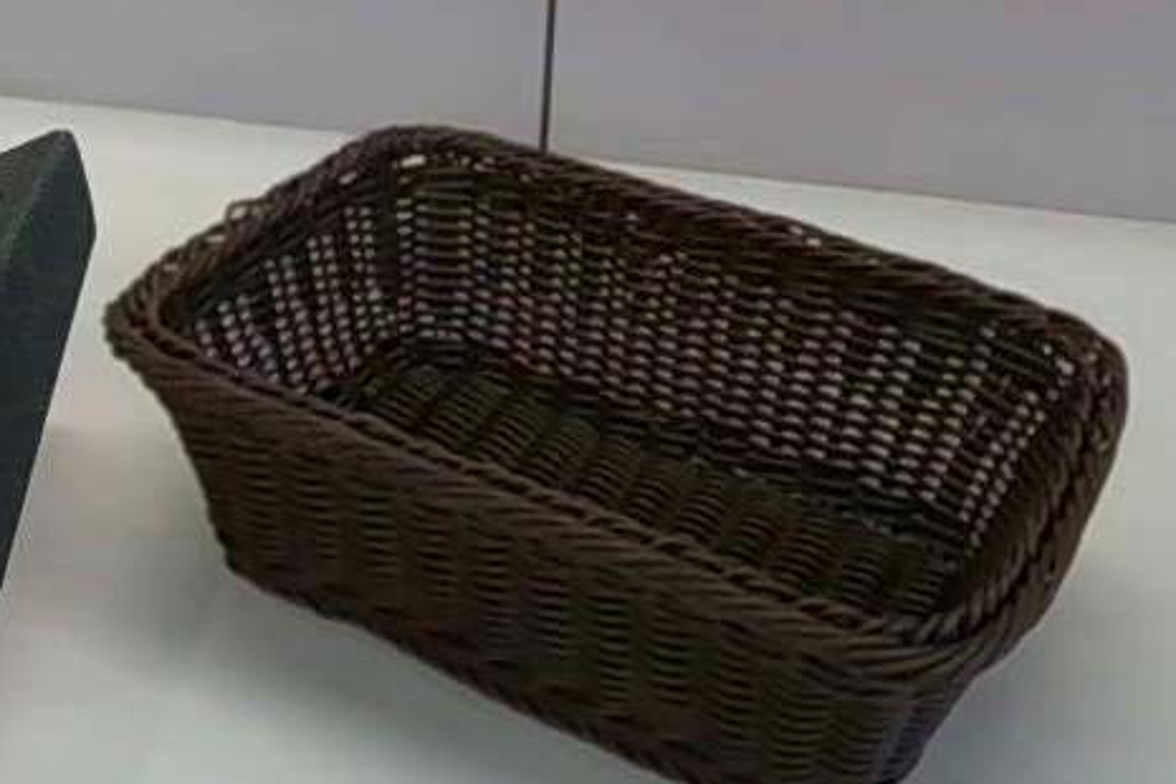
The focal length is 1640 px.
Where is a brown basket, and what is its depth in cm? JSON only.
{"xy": [666, 453], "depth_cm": 59.0}
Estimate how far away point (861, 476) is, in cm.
56.1
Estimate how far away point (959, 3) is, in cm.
72.8
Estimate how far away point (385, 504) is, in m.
0.468
